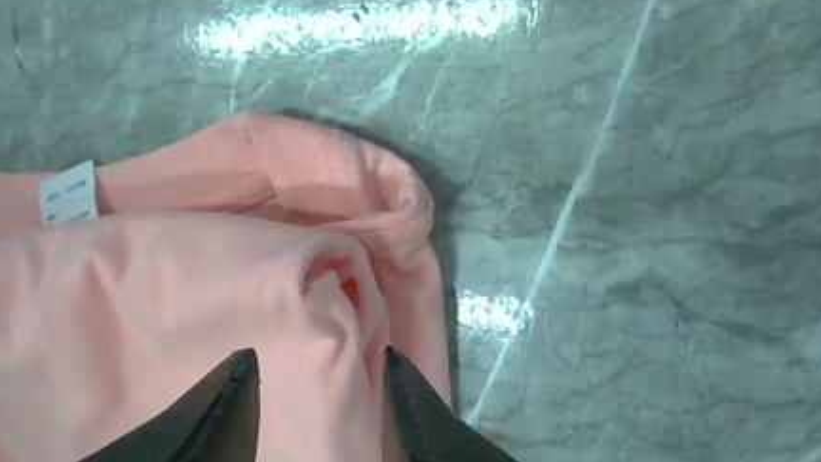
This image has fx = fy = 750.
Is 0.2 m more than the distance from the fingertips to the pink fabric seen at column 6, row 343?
yes
